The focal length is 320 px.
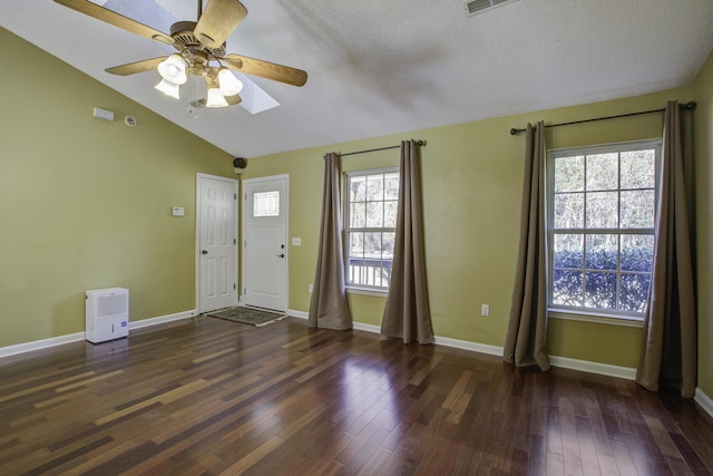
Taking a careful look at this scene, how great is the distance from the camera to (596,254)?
10.1 feet

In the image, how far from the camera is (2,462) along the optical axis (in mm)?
1753

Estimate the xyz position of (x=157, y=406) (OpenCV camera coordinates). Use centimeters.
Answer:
(-144, 122, 234)

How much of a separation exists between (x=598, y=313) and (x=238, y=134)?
482cm

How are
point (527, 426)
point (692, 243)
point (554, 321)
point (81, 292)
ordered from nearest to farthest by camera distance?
1. point (527, 426)
2. point (692, 243)
3. point (554, 321)
4. point (81, 292)

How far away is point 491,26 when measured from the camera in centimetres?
243

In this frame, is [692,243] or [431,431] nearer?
[431,431]

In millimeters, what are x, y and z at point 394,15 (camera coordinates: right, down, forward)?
(287, -1664, 2420)

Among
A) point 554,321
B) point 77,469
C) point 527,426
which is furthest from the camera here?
point 554,321

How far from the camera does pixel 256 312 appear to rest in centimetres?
506

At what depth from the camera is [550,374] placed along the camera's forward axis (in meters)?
2.98

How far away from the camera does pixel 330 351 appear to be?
3.49m

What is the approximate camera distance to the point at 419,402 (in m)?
2.43

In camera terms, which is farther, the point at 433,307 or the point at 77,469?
the point at 433,307

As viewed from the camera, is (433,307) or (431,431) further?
(433,307)

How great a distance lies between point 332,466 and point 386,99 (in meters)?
3.22

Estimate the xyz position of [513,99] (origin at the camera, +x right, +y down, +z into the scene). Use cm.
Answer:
(152, -134, 315)

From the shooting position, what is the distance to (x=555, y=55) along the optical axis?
2596 mm

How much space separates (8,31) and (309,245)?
12.5ft

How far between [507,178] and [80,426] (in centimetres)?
401

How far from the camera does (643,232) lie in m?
2.88

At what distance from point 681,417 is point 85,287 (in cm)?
569

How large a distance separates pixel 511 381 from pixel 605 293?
1243mm
